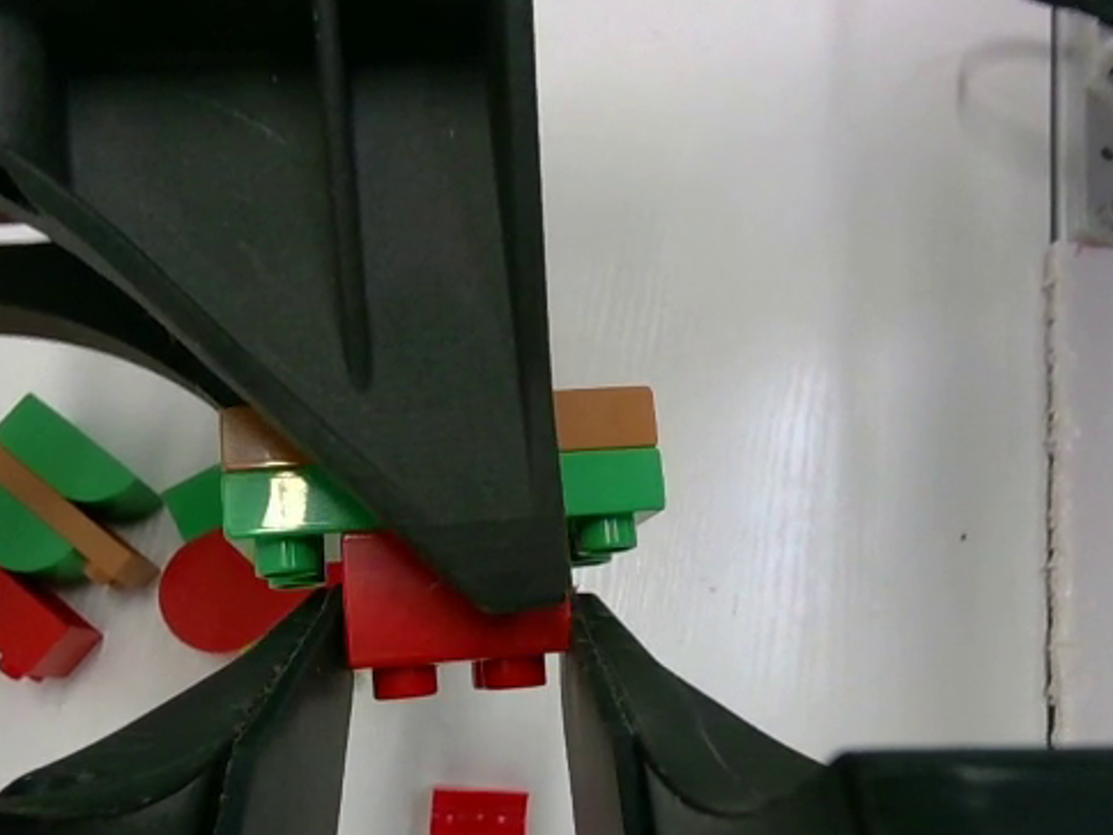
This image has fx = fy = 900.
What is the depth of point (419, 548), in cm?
11.4
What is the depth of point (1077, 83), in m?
0.378
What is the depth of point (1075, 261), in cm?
35.5
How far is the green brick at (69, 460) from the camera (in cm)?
28.2
